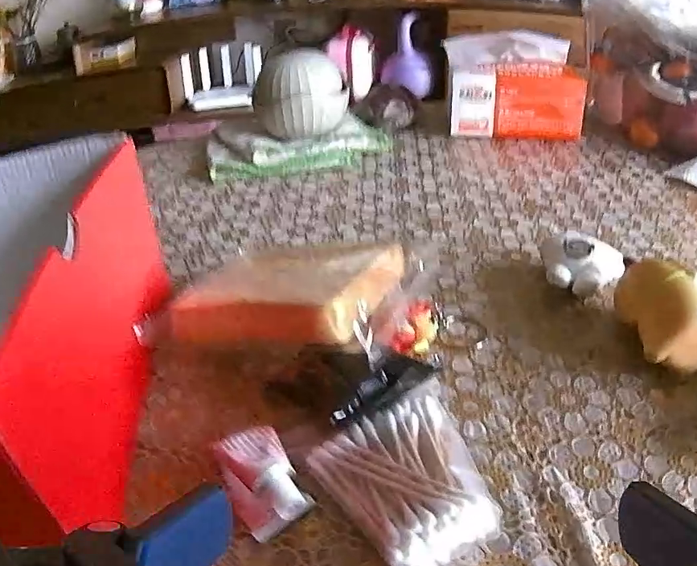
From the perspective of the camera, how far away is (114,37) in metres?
1.717

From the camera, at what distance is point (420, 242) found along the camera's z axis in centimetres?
39.9

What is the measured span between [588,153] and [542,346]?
0.977 feet

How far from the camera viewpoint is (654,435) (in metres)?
0.242

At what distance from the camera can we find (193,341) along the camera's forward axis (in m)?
0.294

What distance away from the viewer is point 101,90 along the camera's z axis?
1755 millimetres

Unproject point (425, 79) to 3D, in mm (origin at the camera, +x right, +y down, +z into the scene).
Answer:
(205, -577, 1629)

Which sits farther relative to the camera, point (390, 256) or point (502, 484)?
point (390, 256)

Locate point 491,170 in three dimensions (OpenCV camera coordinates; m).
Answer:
(0.119, -0.096, 0.494)

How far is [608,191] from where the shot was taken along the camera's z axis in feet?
1.497

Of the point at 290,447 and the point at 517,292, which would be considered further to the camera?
the point at 517,292

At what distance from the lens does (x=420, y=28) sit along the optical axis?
5.215 feet

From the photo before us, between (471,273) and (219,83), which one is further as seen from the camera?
(219,83)

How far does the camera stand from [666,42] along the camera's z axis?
1.544 feet

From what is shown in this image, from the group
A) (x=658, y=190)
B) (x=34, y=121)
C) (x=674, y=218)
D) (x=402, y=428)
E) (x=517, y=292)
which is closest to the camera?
(x=402, y=428)

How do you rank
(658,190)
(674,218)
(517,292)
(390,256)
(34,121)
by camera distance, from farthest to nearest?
(34,121)
(658,190)
(674,218)
(517,292)
(390,256)

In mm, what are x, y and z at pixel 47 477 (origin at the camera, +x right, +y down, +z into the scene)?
(-101, 61, 173)

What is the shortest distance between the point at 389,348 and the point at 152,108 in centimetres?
175.1

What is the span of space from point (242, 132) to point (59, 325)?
15.57 inches

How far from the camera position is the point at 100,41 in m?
1.708

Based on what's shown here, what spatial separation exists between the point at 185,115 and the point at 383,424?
5.740 feet

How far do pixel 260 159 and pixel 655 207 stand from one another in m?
0.332

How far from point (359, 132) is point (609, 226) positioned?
0.832 ft
